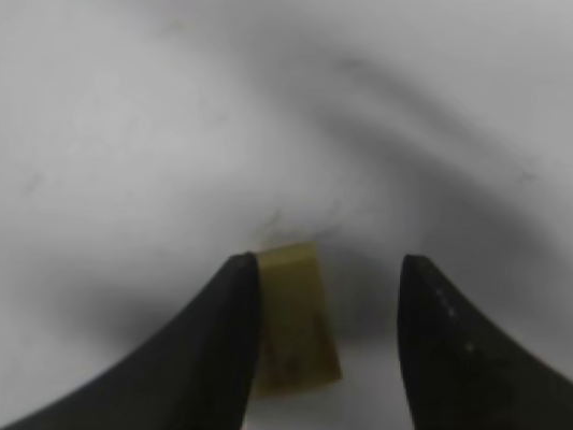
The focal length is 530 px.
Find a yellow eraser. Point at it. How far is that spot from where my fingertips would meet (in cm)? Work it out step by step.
Where the fingertips would meet: pixel (325, 292), depth ≈ 12.0 cm
Yellow eraser: pixel (294, 316), depth ≈ 12.4 cm
Forward = object depth - fingertip depth = 12.4 - 12.0 = 0.4 cm
Right of the fingertips ≈ -0.7 cm
Down from the fingertips ≈ 0.7 cm
Straight-line distance = √(forward² + right² + down²) = √(0.4² + (-0.7)² + 0.7²) = 1.1 cm
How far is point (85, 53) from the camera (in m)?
0.127
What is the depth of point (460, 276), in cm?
13.8
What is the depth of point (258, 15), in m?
0.129
